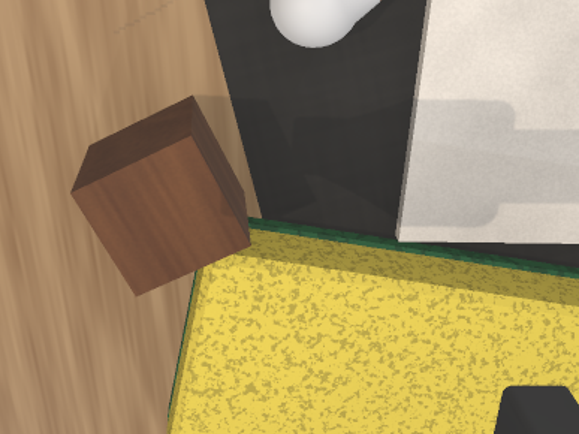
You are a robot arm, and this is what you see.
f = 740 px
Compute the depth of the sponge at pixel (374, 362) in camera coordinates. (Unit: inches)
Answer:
7.6
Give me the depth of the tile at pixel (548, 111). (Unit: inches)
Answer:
7.5
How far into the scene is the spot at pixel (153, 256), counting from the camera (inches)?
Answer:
6.6
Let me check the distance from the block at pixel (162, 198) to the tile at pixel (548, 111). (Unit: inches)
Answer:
3.9
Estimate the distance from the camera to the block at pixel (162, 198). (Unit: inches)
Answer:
6.4
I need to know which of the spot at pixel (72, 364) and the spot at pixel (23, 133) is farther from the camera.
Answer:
spot at pixel (72, 364)
